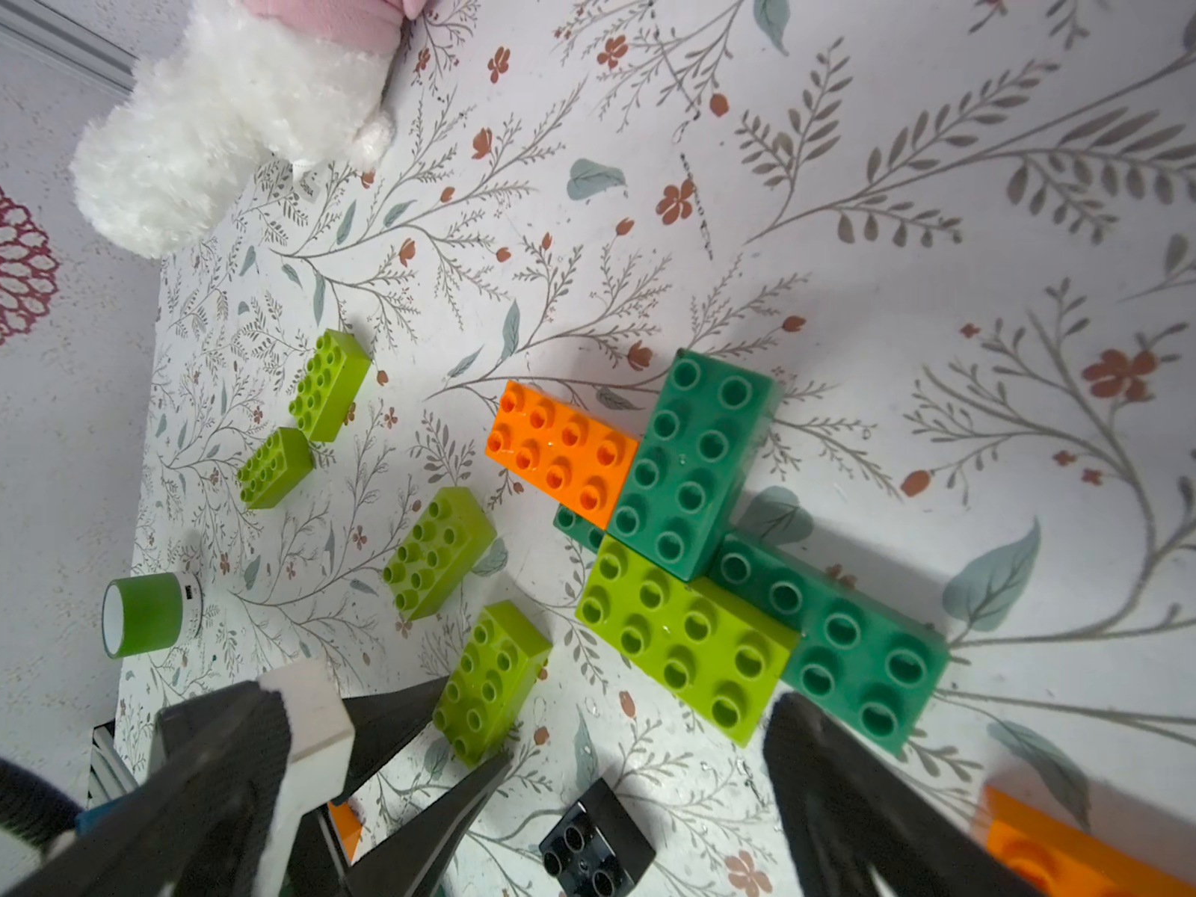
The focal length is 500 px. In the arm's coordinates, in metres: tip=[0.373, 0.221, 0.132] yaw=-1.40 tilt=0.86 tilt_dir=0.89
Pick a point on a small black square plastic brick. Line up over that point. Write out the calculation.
Small black square plastic brick: at (600, 854)
Spot straight below the gripper: (681, 644)
Offset right in the picture ≈ -0.044 m
Offset up in the picture ≈ -0.083 m
Picture right, in the arm's axes = (cos(yaw), sin(yaw)) = (cos(-1.40), sin(-1.40)) = (0.170, -0.985)
Picture up, in the arm's axes = (-sin(yaw), cos(yaw)) = (0.985, 0.170)
Move = offset right × picture right + offset up × picture up = -0.044 × (0.170, -0.985) + (-0.083) × (0.985, 0.170) = (-0.089, 0.029) m
New position = tip + move = (0.373, 0.221) + (-0.089, 0.029) = (0.284, 0.250) m
Length of the move = √((-0.089)² + 0.029²) = 0.094 m
Lined up to begin with (within 0.02 m)? 0.094 ≥ 0.02, so no
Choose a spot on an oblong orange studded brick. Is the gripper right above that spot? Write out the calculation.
Oblong orange studded brick: at (550, 443)
Spot straight below the gripper: (681, 644)
Offset right in the picture ≈ -0.048 m
Offset up in the picture ≈ 0.062 m
Picture right, in the arm's axes = (cos(yaw), sin(yaw)) = (cos(-1.40), sin(-1.40)) = (0.170, -0.985)
Picture up, in the arm's axes = (-sin(yaw), cos(yaw)) = (0.985, 0.170)
Move = offset right × picture right + offset up × picture up = -0.048 × (0.170, -0.985) + 0.062 × (0.985, 0.170) = (0.053, 0.058) m
New position = tip + move = (0.373, 0.221) + (0.053, 0.058) = (0.426, 0.279) m
Length of the move = √(0.053² + 0.058²) = 0.079 m
Lined up (within 0.02 m)? 0.079 ≥ 0.02, so no
